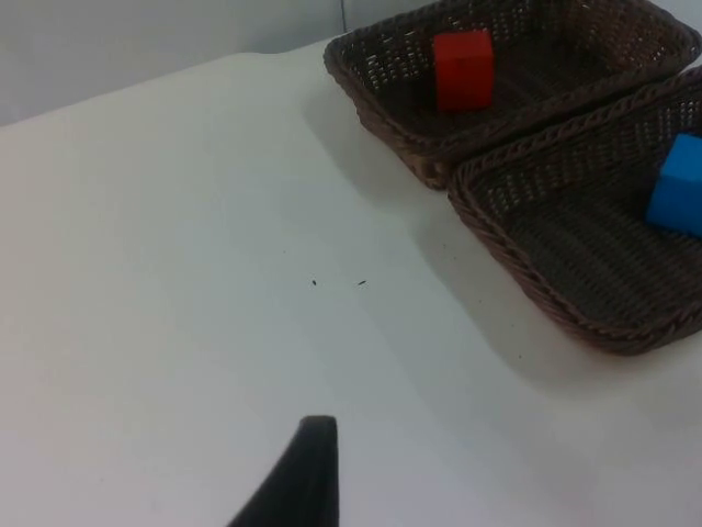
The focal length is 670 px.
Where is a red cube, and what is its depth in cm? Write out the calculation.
Location: (461, 69)
Edge pixels: (462, 32), (467, 109)
Size in pixels = √((467 - 462)² + (109 - 32)²) = 77 px
Real size ≈ 6.8 cm
Distance = focal length · real size / size in pixels = 670 · 6.8 / 77 = 59.2 cm
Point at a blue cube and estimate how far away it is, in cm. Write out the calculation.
Location: (679, 187)
Edge pixels: (674, 142), (674, 231)
Size in pixels = 231 - 142 = 89 px
Real size ≈ 6.5 cm
Distance = focal length · real size / size in pixels = 670 · 6.5 / 89 = 48.9 cm
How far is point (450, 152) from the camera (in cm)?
50.4
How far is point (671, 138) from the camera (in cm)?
55.9
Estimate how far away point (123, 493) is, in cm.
42.2
